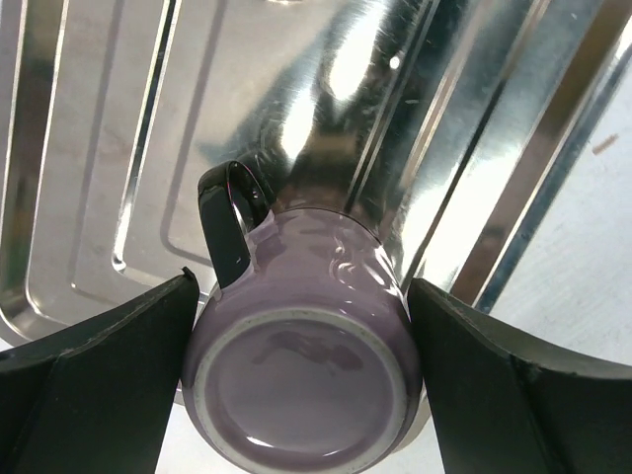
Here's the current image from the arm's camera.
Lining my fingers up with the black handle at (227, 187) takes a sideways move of 0.024 m left.
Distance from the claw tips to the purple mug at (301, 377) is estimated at 0.042 m.
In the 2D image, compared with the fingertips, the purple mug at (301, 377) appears lower.
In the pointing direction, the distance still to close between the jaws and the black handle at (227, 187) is 0.014 m.
